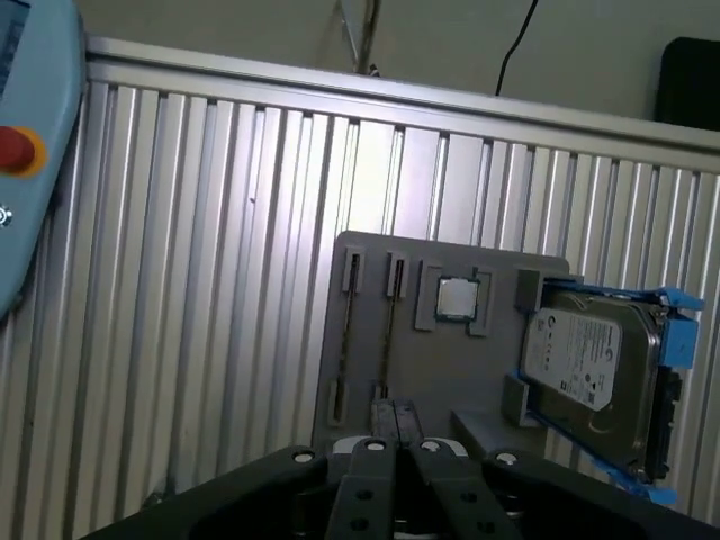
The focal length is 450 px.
Suppose a sheet of paper hides the photo's left half. Would most of the teach pendant be hidden?

yes

Suppose the teach pendant is dragged straight away from the square silver chip @ [456, 297]. Which way does it move in the camera's view, right or left?

left

Turn the image a quarter turn anticlockwise: which of the teach pendant or the square silver chip @ [456, 297] is then nearer the right-hand edge?

the square silver chip

